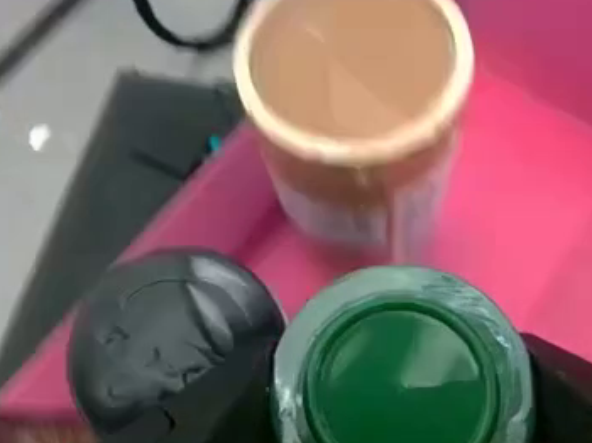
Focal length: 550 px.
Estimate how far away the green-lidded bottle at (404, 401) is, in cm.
8.4
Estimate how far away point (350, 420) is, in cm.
8.1
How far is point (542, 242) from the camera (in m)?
0.216
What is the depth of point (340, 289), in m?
0.088
